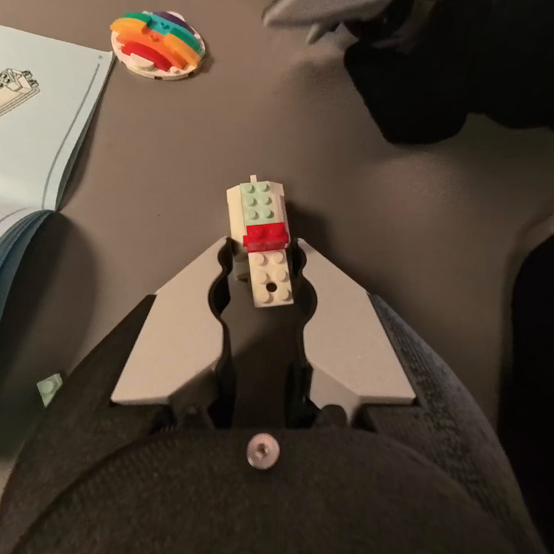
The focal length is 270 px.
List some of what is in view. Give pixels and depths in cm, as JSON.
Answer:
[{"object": "open booklet", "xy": [7, 114], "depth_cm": 14.5}, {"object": "rainbow disc", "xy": [157, 44], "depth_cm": 17.7}, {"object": "grey table", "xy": [160, 162], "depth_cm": 16.3}]

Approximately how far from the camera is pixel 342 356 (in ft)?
0.244

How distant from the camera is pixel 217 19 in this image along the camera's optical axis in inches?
8.33

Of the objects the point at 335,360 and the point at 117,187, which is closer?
the point at 335,360

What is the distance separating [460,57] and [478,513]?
0.288 meters

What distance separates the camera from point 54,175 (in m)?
0.140

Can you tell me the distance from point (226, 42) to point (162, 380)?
25.5 cm

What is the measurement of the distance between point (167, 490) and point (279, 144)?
196 millimetres

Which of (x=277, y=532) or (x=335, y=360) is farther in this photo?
(x=335, y=360)

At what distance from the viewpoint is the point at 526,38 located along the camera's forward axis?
210 mm

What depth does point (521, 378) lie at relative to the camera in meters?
0.166

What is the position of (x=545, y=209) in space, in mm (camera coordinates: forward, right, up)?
(236, 226, 57)

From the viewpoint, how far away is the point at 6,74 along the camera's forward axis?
15.3 cm

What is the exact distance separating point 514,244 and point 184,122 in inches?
10.28

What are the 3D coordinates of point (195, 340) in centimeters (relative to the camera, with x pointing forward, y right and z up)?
(7.7, -2.4, -1.8)

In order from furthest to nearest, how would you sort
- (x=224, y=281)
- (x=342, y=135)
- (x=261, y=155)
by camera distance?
(x=342, y=135) > (x=261, y=155) > (x=224, y=281)

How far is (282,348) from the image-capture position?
150 mm

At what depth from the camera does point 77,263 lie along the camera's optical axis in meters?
0.136
